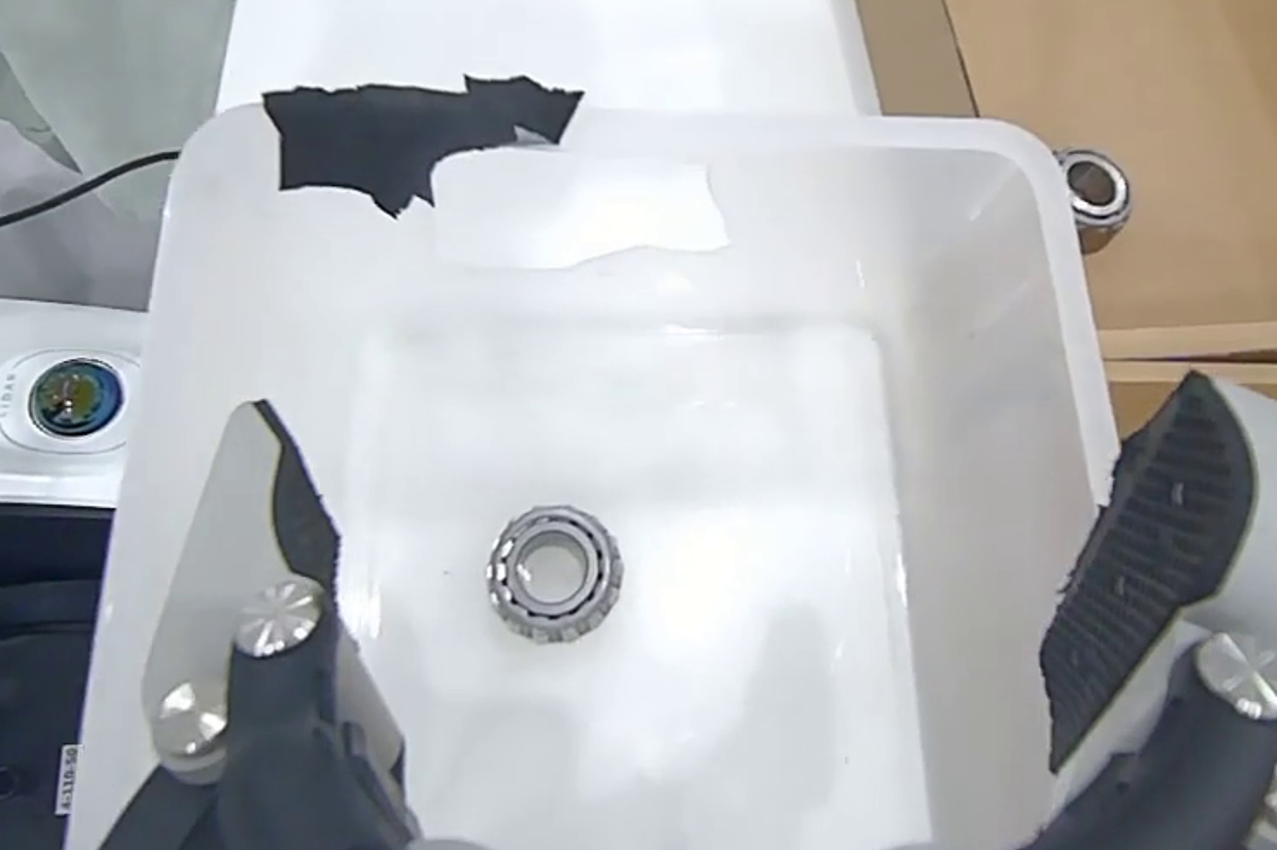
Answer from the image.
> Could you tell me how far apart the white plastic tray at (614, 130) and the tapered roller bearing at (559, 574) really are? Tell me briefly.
approx 4.8 inches
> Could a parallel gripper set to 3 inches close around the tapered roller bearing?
yes
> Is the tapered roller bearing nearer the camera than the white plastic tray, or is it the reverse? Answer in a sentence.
The white plastic tray is in front.
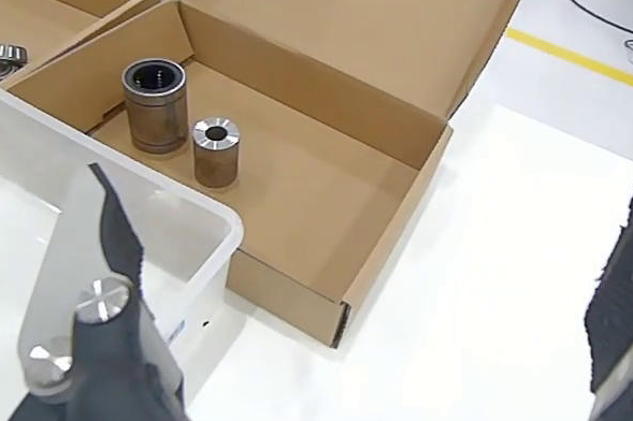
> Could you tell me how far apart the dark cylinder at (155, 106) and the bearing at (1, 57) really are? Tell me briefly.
approx 7.2 inches
